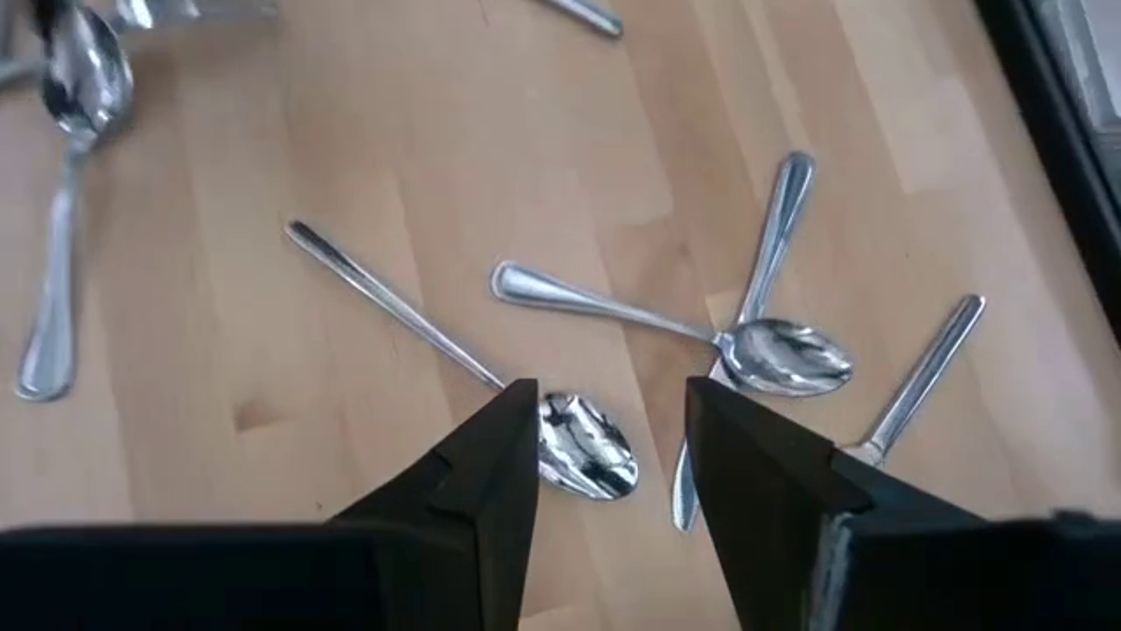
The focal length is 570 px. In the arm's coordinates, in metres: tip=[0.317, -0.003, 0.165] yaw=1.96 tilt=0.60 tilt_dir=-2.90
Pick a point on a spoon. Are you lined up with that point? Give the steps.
Spoon: pixel (585, 456)
Spot straight below the gripper: (544, 431)
Gap right in the picture ≈ 0.017 m
Gap up in the picture ≈ -0.011 m
Picture right, in the arm's axes = (cos(yaw), sin(yaw)) = (cos(1.96), sin(1.96)) = (-0.379, 0.925)
Picture up, in the arm's axes = (-sin(yaw), cos(yaw)) = (-0.925, -0.379)
Move = gap right × picture right + gap up × picture up = 0.017 × (-0.379, 0.925) + (-0.011) × (-0.925, -0.379) = (0.004, 0.020) m
Goal = tip + move = (0.317, -0.003) + (0.004, 0.020) = (0.321, 0.017) m
Length of the move = √(0.004² + 0.020²) = 0.02040 m
Lined up (within 0.02 m)? 0.02040 ≥ 0.02, so no
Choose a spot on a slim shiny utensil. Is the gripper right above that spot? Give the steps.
Slim shiny utensil: pixel (955, 325)
Spot straight below the gripper: (544, 431)
Gap right in the picture ≈ 0.231 m
Gap up in the picture ≈ 0.060 m
Picture right, in the arm's axes = (cos(yaw), sin(yaw)) = (cos(1.96), sin(1.96)) = (-0.379, 0.925)
Picture up, in the arm's axes = (-sin(yaw), cos(yaw)) = (-0.925, -0.379)
Move = gap right × picture right + gap up × picture up = 0.231 × (-0.379, 0.925) + 0.060 × (-0.925, -0.379) = (-0.143, 0.191) m
Goal = tip + move = (0.317, -0.003) + (-0.143, 0.191) = (0.174, 0.188) m
Length of the move = √((-0.143)² + 0.191²) = 0.239 m
Lined up (within 0.02 m)? 0.239 ≥ 0.02, so no
